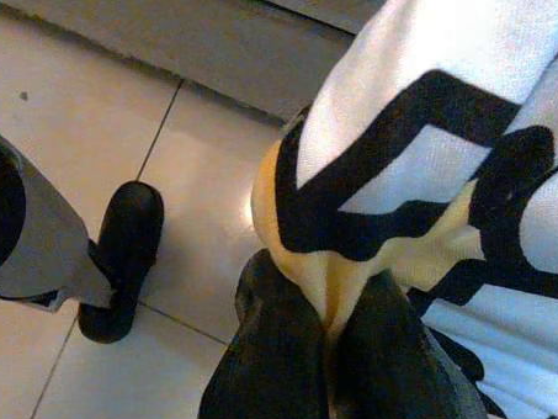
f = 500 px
camera to the spot at (3, 245) distance pls
Answer:
282 mm
camera to the spot at (463, 391) distance pls
Answer:
62 mm
camera to the spot at (33, 235) distance pls
Answer:
316 mm
camera to the spot at (383, 280) distance pls
Answer:
76 mm
camera to the spot at (398, 350) distance pls
Answer:
64 mm
camera to the spot at (32, 365) distance pls
Answer:
610 mm
From where this photo was taken, how far away is the spot at (308, 126)?
Answer:
71 mm
